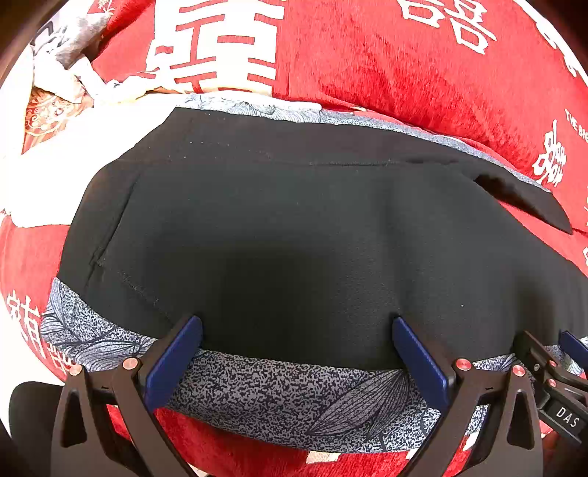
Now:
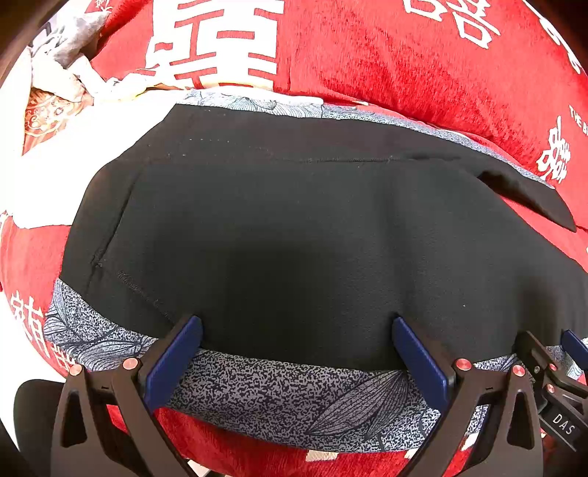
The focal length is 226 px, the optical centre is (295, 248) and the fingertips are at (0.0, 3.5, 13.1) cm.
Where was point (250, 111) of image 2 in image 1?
[249, 116]
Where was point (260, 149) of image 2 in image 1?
[259, 153]
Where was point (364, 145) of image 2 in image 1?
[362, 150]
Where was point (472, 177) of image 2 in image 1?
[469, 180]
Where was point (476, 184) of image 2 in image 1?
[473, 187]
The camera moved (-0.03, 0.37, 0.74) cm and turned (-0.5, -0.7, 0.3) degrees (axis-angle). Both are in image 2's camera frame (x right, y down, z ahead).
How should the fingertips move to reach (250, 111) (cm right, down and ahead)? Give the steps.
Same point in image 1: (249, 116)
Lens distortion: too large to triangulate
Estimated depth ≈ 21.1 cm
Right of the camera ≈ -4.9 cm
Down from the camera ≈ -14.9 cm
Offset = (right, down, depth) - fingertips = (-4.9, -14.9, 21.1) - (0.0, 3.5, 13.1) = (-4.9, -18.4, 8.0) cm
Would closing now pinch that exact spot? no
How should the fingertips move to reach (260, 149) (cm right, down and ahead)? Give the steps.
Same point in image 1: (259, 153)
Lens distortion: small
With the camera's turn undone = (259, 153) rotated by (0.5, 0.7, -0.3) degrees = (261, 151)
Shift in y = 151 - 149 = 2 px, too small to triangulate
Estimated depth ≈ 16.6 cm
Right of the camera ≈ -2.8 cm
Down from the camera ≈ -7.8 cm
Offset = (right, down, depth) - fingertips = (-2.8, -7.8, 16.6) - (0.0, 3.5, 13.1) = (-2.8, -11.3, 3.5) cm
Would closing now pinch that exact spot? no
